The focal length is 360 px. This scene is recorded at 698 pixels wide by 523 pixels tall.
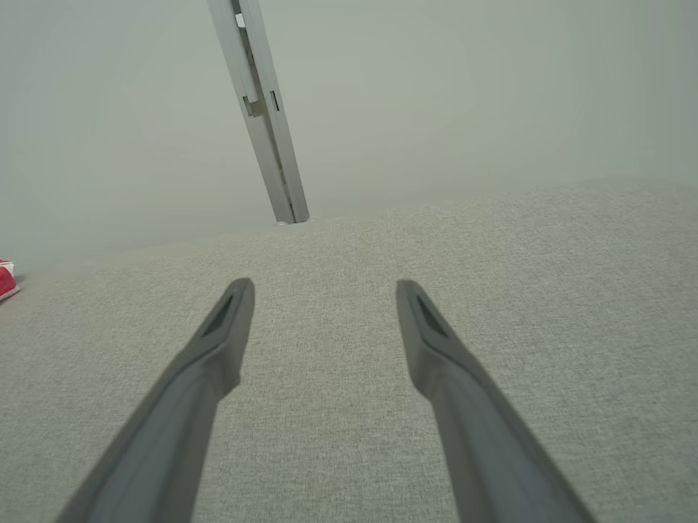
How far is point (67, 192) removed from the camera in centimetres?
72.8

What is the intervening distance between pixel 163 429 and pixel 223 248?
39.0 centimetres

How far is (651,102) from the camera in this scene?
0.667m

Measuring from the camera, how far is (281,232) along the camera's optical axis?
44.3 centimetres

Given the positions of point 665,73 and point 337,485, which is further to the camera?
point 665,73

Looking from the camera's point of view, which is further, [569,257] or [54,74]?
[54,74]

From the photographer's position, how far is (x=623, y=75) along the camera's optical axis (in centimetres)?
64.2

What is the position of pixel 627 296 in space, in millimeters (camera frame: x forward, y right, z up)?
(265, 193, -25)

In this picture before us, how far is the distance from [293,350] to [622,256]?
0.271 m

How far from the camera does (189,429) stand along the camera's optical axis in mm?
63

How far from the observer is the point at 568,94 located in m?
0.658

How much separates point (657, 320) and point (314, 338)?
0.743 feet

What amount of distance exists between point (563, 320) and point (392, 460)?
0.150m

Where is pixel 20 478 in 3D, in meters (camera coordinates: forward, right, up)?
(0.207, -0.215, -0.144)

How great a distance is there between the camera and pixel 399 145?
27.55 inches

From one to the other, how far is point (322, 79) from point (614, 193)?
0.474 meters

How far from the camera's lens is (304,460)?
196 millimetres

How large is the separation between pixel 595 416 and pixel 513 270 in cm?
13.1

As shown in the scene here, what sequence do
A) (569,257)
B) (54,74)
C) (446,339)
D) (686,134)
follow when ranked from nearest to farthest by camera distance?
(446,339) < (569,257) < (54,74) < (686,134)

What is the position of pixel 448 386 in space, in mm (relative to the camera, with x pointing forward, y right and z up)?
(77, 21, -26)

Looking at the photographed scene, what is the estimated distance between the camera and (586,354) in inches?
9.06

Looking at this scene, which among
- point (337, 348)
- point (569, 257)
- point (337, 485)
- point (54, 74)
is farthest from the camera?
point (54, 74)

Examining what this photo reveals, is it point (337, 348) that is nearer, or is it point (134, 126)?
point (337, 348)
